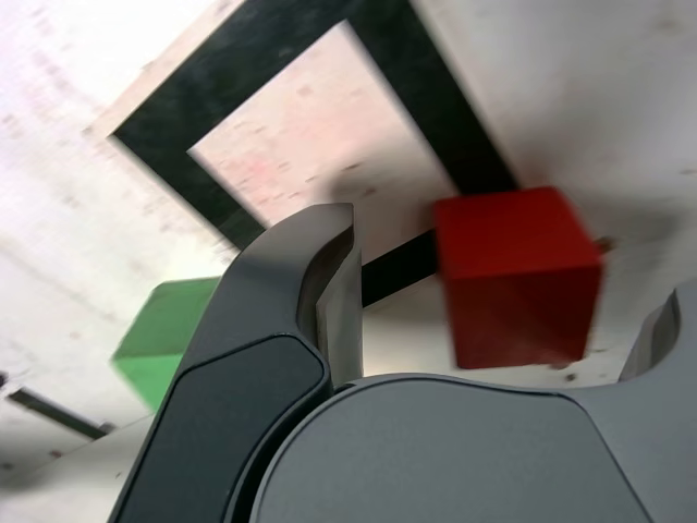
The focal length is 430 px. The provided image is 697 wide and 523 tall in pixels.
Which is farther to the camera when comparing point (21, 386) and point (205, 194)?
point (21, 386)

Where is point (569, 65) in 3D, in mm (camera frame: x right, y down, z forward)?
(60, -53, 113)

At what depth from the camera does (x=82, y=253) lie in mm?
168

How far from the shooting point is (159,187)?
146 millimetres

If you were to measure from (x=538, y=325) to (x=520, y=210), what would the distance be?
3.4 cm

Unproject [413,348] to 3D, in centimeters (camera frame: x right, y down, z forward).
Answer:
(3.1, 3.9, 19.1)

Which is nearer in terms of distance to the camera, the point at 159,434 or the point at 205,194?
the point at 159,434

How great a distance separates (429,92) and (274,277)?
71 mm

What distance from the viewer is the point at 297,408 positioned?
64 mm

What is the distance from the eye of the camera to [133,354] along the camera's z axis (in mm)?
151

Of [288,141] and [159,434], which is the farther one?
[288,141]

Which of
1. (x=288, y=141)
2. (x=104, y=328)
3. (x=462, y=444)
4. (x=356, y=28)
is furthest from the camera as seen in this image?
(x=104, y=328)

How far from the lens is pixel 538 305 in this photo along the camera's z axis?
0.115 m

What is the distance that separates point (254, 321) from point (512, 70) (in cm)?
9.6

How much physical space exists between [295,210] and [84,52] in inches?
2.99

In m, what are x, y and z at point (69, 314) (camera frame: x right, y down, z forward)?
(-0.125, 0.024, 0.191)

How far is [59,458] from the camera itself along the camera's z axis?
0.945ft

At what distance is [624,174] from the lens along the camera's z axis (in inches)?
5.18

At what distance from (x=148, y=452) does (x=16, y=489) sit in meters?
0.378

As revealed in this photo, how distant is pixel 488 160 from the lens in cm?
13.2

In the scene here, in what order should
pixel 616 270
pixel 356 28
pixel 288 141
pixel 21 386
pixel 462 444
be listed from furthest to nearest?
pixel 21 386 > pixel 616 270 > pixel 288 141 > pixel 356 28 > pixel 462 444

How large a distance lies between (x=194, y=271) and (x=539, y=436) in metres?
0.145

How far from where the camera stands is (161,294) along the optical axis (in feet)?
0.563
